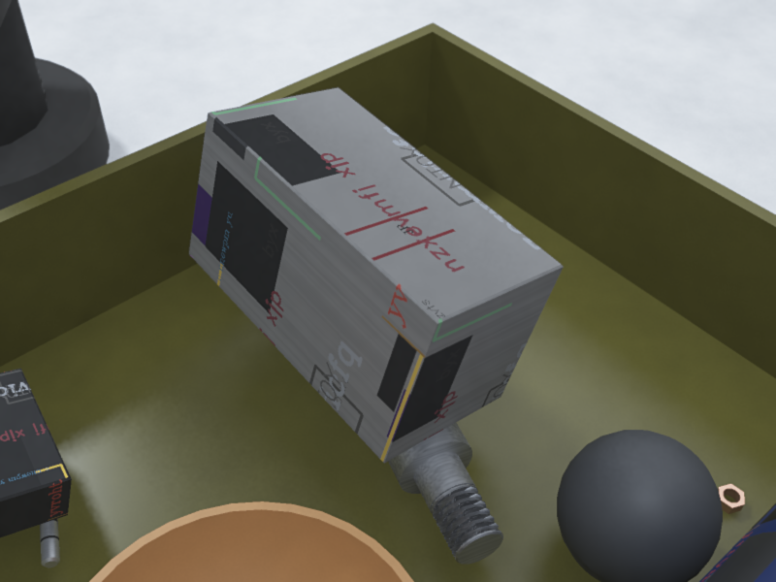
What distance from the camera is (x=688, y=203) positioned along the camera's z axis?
38.6cm

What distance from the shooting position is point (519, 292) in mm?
299

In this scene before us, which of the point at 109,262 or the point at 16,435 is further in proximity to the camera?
the point at 109,262

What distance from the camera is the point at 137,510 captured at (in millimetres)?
341

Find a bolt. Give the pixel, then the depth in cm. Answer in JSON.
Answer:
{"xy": [449, 493], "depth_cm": 32.1}

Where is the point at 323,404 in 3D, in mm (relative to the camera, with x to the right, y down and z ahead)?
(-28, 49, 379)

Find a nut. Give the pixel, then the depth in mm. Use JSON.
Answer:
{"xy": [732, 494], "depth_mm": 350}

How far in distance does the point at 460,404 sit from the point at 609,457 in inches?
2.28

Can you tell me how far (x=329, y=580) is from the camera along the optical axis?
0.301 metres

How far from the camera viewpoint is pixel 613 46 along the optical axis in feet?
1.978

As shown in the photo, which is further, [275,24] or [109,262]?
[275,24]

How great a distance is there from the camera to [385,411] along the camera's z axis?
30.4 centimetres

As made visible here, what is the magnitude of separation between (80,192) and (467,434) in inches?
7.48

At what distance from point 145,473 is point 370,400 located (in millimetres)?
106

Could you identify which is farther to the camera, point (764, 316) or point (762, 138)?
point (762, 138)

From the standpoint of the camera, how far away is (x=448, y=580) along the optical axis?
1.062 feet

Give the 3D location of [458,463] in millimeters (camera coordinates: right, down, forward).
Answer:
(27, 65, 332)

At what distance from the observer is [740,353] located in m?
0.404

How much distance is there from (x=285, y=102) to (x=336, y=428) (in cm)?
13.5
